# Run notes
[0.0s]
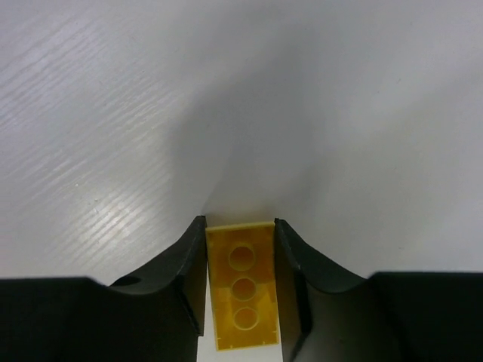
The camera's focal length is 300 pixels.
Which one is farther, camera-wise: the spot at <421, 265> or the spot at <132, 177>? spot at <421, 265>
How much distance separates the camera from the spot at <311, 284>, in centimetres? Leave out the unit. 7.1
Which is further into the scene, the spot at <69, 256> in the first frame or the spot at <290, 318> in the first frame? spot at <69, 256> in the first frame
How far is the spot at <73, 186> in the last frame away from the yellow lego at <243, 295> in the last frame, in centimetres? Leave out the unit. 9.5
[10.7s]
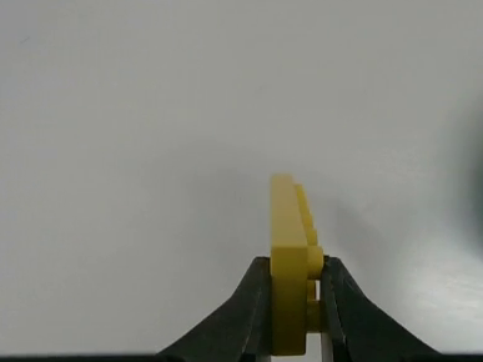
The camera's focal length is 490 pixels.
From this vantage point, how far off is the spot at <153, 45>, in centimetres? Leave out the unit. 44.9
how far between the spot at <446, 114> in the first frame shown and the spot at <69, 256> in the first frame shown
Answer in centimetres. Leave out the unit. 20.3
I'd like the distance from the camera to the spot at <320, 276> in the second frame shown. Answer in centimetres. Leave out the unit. 12.7
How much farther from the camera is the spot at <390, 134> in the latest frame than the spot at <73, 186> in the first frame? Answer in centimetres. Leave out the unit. 23.7
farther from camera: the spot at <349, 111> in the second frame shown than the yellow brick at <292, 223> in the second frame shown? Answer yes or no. Yes
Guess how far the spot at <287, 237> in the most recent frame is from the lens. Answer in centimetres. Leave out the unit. 13.2
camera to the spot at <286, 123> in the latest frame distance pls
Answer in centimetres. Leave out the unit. 40.3
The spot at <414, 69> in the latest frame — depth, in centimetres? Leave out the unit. 37.9
